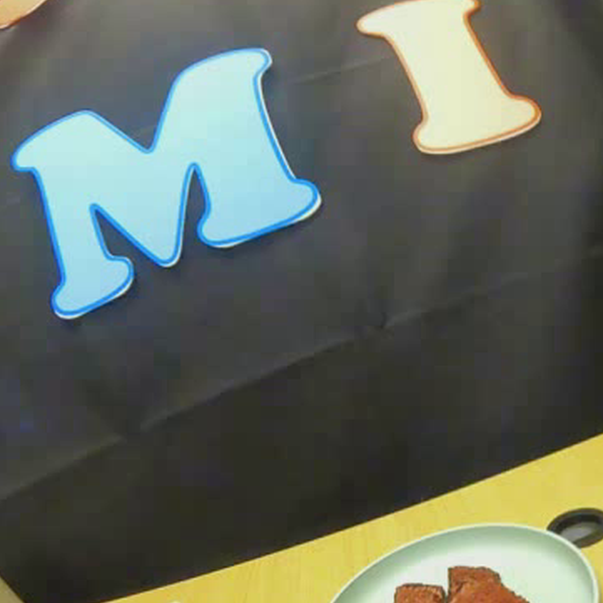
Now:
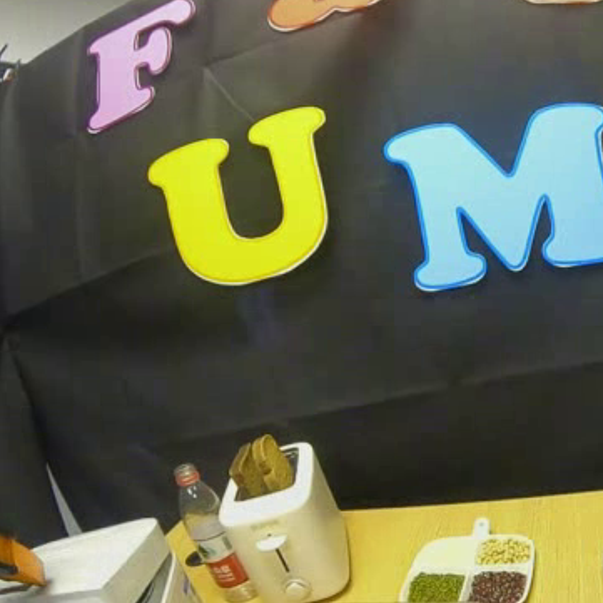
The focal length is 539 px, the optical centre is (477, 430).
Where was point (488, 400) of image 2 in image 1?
[168, 440]
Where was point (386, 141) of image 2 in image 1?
[17, 149]
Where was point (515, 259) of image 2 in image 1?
[166, 251]
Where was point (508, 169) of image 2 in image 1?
[148, 144]
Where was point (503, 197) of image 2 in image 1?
[144, 178]
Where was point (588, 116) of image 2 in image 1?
[245, 62]
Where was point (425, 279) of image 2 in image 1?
[65, 304]
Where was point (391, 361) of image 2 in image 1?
[50, 415]
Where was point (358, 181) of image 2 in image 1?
out of view
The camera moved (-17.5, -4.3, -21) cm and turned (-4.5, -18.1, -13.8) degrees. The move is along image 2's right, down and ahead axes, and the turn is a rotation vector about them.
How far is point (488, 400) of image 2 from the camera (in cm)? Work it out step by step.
Same point in image 1: (168, 440)
Lens distortion: too large to triangulate
Depth ~ 84.1 cm
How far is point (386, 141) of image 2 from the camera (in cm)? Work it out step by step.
Same point in image 1: (17, 149)
Lens distortion: too large to triangulate
Depth ~ 70.5 cm
